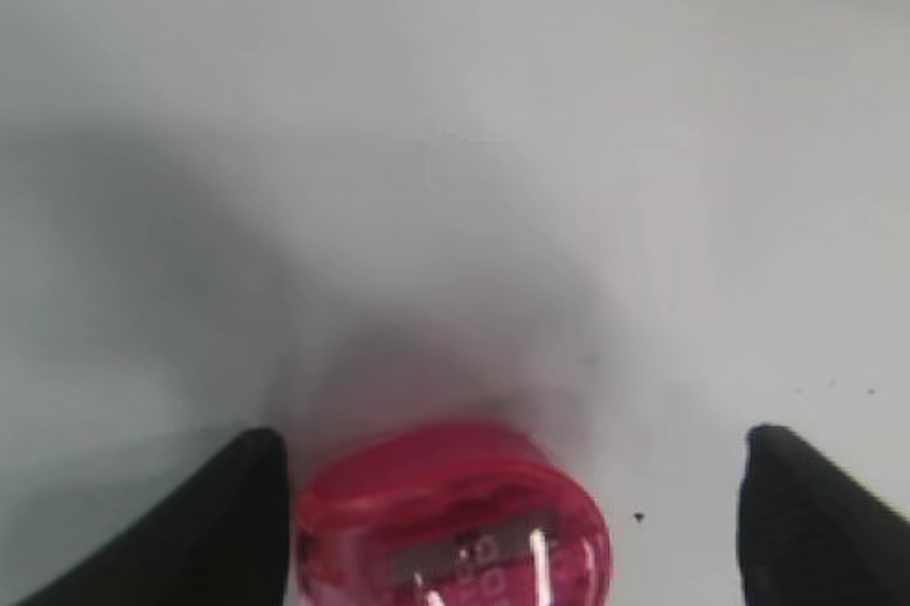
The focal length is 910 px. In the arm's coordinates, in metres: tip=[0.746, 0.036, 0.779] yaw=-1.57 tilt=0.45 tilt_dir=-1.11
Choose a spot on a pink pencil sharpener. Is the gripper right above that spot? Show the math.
Pink pencil sharpener: pixel (453, 571)
Spot straight below the gripper: (513, 493)
Gap right in the image ≈ -0.009 m
Gap up in the image ≈ -0.008 m
Image right, in the arm's axes = (cos(yaw), sin(yaw)) = (cos(-1.57), sin(-1.57)) = (0.001, -1.000)
Image up, in the arm's axes = (-sin(yaw), cos(yaw)) = (1.000, 0.001)
Move = gap right * image right + gap up * image up = -0.009 * (0.001, -1.000) + (-0.008) * (1.000, 0.001) = (-0.008, 0.009) m
New position = tip + move = (0.746, 0.036) + (-0.008, 0.009) = (0.738, 0.045) m
Distance to move = sqrt((-0.008)^2 + 0.009^2) = 0.012 m
Lined up (within 0.02 m)? 0.012 < 0.02, so yes
